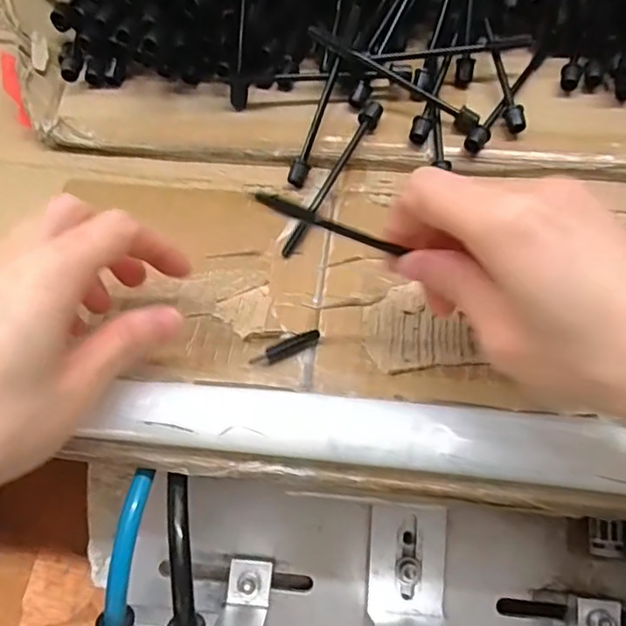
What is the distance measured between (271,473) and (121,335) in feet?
0.259

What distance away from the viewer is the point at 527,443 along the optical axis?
0.222 meters

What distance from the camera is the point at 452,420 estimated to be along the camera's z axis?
0.742 ft

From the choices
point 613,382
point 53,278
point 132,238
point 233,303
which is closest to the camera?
point 613,382

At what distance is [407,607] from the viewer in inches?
11.11

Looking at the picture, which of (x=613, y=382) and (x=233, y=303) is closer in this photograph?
(x=613, y=382)

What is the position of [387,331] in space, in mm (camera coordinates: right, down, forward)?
(34, 9, 265)

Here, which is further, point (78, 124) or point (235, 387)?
point (78, 124)

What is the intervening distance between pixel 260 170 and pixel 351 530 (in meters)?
0.195

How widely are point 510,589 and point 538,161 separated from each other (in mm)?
219

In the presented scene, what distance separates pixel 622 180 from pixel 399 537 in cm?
21.8

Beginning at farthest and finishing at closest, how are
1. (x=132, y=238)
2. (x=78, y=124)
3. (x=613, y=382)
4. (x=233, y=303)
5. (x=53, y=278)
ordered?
(x=78, y=124), (x=233, y=303), (x=132, y=238), (x=53, y=278), (x=613, y=382)

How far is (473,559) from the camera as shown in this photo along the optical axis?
292mm

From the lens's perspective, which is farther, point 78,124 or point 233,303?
point 78,124

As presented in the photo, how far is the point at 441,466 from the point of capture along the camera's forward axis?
22.1 cm

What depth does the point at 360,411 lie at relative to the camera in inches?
9.01

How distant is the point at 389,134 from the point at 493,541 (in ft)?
0.721

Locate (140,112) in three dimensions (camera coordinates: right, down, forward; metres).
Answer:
(-0.096, -0.112, 0.329)

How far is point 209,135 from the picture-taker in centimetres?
32.3

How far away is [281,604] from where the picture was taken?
0.288 metres

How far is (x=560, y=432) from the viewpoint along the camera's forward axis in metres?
0.222

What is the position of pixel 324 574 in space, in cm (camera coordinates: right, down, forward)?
(0.6, 13.1, 29.2)
